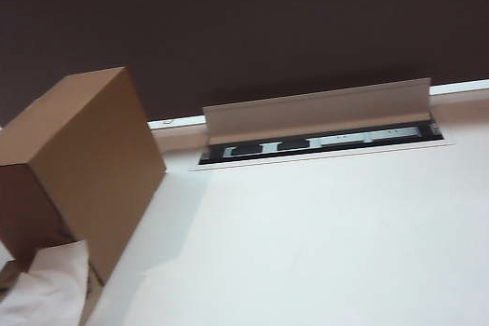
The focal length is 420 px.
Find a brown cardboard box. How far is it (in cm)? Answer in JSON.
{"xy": [72, 170], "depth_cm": 45.2}
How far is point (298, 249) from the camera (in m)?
0.49
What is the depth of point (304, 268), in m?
0.46
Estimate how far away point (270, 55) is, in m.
0.70
